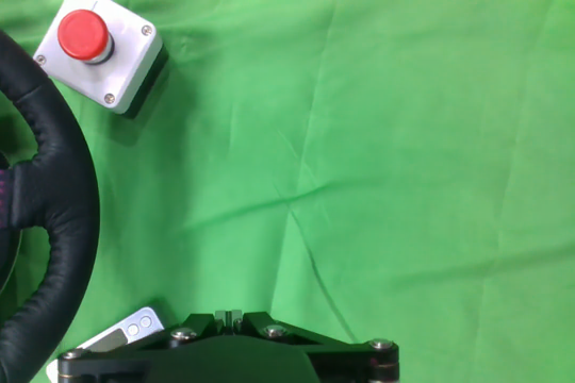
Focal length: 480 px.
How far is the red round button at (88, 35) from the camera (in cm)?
32.0
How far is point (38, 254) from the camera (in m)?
0.414
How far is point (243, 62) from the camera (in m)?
0.419
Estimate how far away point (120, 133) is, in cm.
41.9
